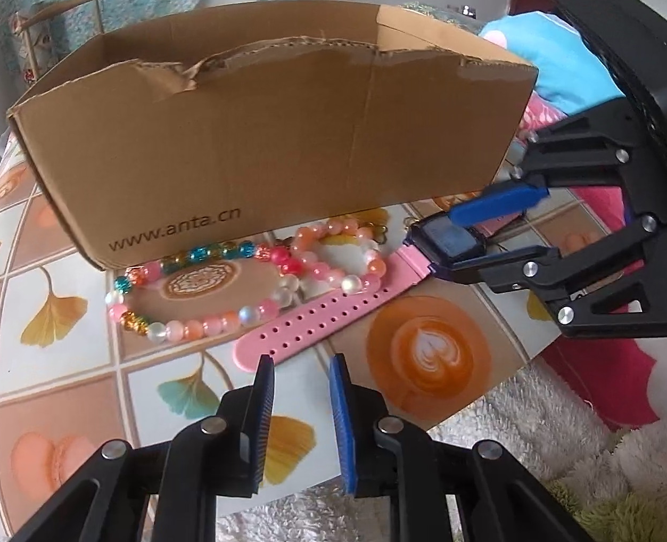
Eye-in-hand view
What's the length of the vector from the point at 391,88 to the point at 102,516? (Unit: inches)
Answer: 7.6 inches
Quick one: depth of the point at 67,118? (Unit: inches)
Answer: 3.4 inches
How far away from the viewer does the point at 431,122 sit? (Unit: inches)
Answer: 6.9 inches
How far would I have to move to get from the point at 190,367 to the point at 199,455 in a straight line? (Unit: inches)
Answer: 3.4 inches
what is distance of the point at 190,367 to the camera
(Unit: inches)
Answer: 5.5 inches
